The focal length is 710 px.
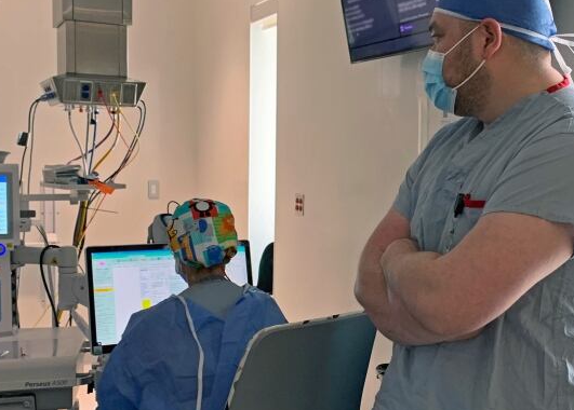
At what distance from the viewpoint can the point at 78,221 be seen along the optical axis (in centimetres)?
245

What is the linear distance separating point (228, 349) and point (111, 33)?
4.28 ft

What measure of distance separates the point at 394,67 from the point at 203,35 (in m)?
2.27

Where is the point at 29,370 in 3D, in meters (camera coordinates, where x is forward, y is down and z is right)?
(1.96, 0.47, -0.72)

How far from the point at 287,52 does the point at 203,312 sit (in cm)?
221

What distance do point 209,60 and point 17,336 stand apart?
2.78 metres

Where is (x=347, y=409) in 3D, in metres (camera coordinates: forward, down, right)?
(1.56, 0.45, 0.13)

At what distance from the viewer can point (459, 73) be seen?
50.2 inches

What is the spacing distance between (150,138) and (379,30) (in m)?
2.56

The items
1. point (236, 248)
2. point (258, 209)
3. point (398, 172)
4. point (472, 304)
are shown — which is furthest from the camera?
point (258, 209)

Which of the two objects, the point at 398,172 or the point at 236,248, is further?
the point at 398,172

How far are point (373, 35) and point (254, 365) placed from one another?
1.56m

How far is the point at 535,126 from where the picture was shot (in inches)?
46.3

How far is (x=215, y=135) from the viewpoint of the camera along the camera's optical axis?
4.56 metres

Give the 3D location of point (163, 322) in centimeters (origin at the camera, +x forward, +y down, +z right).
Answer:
(158, 26, -28)

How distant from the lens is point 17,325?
7.73 feet

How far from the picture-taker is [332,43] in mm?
3151

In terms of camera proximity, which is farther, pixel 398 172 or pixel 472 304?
pixel 398 172

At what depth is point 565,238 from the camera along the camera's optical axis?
1.08m

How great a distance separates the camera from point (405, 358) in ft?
4.23

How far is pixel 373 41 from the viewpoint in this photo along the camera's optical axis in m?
2.57

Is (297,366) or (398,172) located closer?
(297,366)

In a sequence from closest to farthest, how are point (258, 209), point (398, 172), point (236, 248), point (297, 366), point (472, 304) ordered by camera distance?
point (472, 304)
point (297, 366)
point (236, 248)
point (398, 172)
point (258, 209)
